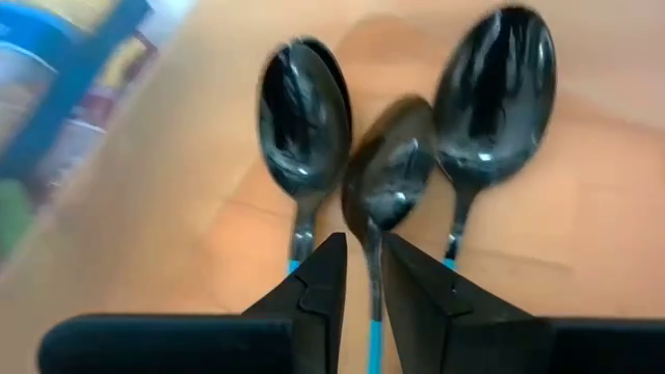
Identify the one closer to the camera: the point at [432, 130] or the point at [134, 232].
the point at [432, 130]
